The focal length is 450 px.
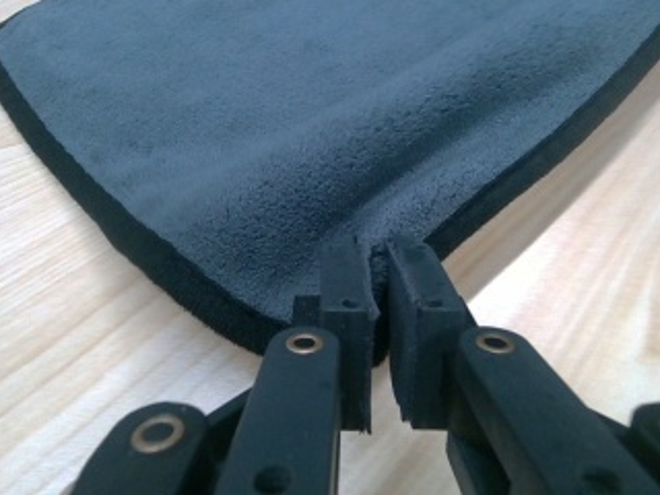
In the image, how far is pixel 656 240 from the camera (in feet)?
0.51

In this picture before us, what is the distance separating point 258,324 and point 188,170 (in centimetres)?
7.4

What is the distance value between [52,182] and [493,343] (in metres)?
0.18

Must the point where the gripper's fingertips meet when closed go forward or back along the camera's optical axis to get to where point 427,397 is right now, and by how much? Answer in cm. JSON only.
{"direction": "back", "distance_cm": 3.3}

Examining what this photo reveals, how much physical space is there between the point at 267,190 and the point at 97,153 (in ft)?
0.26

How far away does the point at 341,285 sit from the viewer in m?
0.09

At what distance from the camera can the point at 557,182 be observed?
0.555 feet

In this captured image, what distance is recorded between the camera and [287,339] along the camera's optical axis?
0.07m

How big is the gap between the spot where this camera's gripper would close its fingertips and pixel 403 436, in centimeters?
4.8

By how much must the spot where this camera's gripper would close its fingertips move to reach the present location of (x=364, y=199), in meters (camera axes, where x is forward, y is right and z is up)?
(0.035, 0.002, 0.023)

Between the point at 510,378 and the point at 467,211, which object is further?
the point at 467,211

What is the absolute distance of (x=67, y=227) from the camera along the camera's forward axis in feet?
0.54

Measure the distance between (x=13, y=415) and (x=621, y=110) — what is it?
0.816 feet

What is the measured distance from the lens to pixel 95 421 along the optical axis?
0.13m

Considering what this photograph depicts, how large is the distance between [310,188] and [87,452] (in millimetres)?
101

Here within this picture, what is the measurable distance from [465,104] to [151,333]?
0.450 feet

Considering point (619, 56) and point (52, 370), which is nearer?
point (52, 370)

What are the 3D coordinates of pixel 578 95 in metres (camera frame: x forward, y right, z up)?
(0.172, 0.096, 0.058)

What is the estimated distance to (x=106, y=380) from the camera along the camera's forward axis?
135 mm

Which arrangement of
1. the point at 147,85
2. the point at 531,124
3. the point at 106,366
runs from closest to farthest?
the point at 106,366, the point at 531,124, the point at 147,85

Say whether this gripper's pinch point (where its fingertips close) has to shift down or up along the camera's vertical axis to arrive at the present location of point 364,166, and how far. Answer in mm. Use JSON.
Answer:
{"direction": "up", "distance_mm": 35}

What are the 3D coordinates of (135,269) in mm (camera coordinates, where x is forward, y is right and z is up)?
(156, -68, -8)

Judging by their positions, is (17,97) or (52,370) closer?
(52,370)

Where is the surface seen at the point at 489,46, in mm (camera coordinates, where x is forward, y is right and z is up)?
(179, 64, 81)

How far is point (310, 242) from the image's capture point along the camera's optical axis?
13.7cm

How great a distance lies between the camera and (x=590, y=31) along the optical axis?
0.18 meters

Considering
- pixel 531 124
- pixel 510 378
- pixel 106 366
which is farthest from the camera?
pixel 531 124
